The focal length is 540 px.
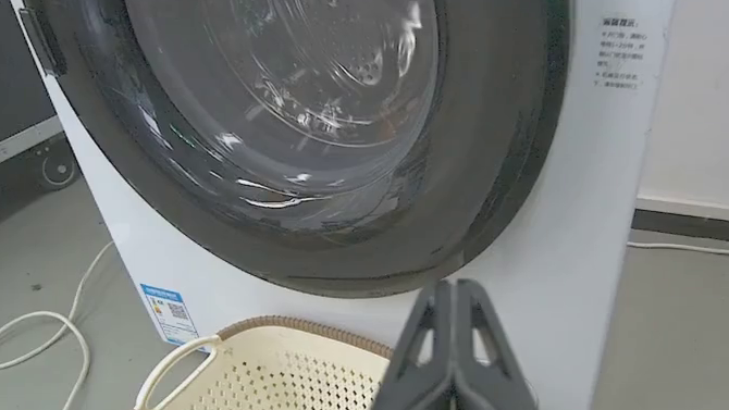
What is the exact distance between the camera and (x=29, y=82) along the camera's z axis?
49.96 inches

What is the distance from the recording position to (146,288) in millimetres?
758

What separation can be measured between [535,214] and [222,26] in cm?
33.5

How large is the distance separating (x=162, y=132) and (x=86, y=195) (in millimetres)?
931

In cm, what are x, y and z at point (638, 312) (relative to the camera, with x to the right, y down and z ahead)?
(42.8, 16.7, 77.7)

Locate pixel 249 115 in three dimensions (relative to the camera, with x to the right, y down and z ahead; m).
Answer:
(-0.114, -0.089, 0.575)

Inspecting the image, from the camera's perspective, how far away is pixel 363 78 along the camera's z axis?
1.605ft

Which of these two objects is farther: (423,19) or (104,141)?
(104,141)

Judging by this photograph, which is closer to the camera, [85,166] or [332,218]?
[332,218]

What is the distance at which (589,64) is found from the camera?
0.364 meters

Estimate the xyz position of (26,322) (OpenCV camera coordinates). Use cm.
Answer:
(-57.2, 20.2, 96.0)

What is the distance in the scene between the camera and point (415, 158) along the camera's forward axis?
1.458 ft

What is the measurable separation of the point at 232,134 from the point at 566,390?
0.440 m

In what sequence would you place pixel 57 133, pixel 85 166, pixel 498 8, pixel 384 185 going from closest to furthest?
pixel 498 8
pixel 384 185
pixel 85 166
pixel 57 133

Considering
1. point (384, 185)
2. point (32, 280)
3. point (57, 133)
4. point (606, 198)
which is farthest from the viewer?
point (57, 133)

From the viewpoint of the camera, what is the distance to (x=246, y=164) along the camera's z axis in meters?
0.571

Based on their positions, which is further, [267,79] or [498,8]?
[267,79]

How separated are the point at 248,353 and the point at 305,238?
0.214 metres

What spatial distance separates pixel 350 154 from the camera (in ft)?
1.729

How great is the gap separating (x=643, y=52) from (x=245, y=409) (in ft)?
1.923

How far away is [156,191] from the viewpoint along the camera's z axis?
23.05 inches

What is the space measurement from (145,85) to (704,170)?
0.848 meters

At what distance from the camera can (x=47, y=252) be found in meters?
1.163
